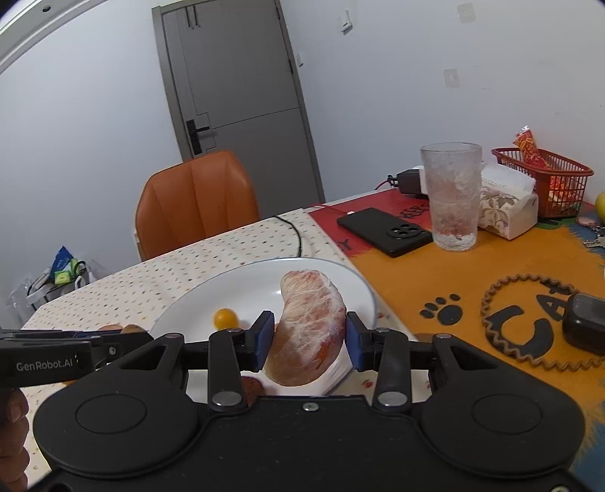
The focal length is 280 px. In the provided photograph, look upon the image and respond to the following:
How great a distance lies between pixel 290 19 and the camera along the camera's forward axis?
1.37 meters

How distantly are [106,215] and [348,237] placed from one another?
189.1cm

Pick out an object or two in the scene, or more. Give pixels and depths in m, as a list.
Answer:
- tissue box [507, 206]: 0.290 m
- red basket [545, 180]: 0.294 m
- peeled pomelo segment [308, 329]: 0.123 m
- plate [242, 288]: 0.296 m

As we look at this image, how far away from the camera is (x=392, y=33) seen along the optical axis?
0.70 meters

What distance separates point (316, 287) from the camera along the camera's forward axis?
146mm

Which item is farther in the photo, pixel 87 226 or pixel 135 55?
pixel 87 226

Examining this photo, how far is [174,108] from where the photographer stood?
149.2 cm

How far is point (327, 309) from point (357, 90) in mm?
1198

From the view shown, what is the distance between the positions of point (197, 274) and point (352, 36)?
1100 mm

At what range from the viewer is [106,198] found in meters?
1.54

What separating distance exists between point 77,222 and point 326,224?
1.99m

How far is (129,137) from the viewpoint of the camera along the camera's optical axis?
1466 millimetres

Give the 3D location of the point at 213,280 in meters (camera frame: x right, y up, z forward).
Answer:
(-0.108, -0.033, 0.297)

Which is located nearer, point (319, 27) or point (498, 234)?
point (498, 234)

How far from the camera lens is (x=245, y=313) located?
28.0cm

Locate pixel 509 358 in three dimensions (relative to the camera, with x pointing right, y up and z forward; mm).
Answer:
(151, -83, 165)

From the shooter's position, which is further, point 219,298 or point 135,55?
point 135,55

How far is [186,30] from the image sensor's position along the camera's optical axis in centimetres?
130.0
